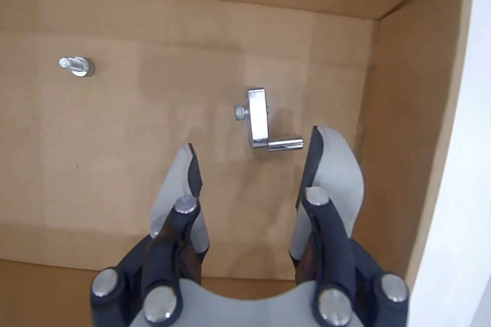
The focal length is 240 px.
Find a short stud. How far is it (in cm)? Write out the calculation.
Location: (76, 66)
Endpoints: (59, 62), (94, 70)
Apparent size = √((94 − 59)² + (70 − 62)²) = 36 px
Actual size ≈ 2.0 cm
Depth = focal length × actual size / apparent size = 240 × 2.0 / 36 = 13.3 cm
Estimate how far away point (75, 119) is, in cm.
15.4
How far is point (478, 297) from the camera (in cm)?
21.3
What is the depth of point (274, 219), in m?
0.178
